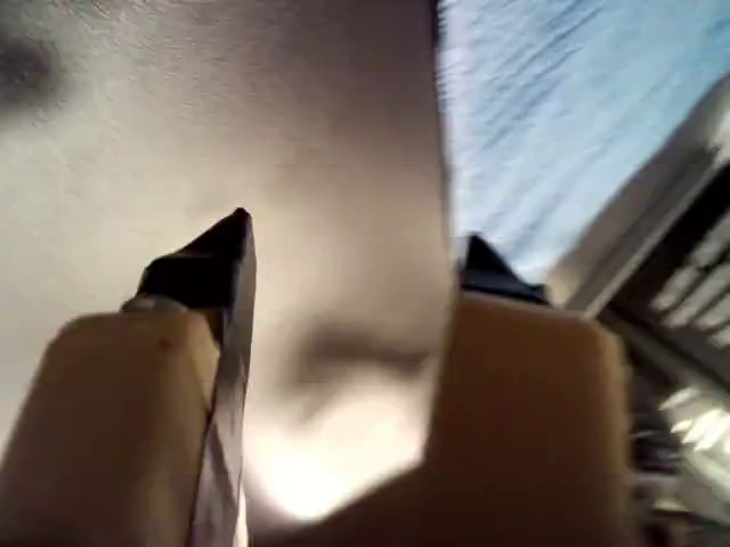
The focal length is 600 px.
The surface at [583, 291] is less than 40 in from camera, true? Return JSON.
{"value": true}
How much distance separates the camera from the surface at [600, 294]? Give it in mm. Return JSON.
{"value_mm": 692}
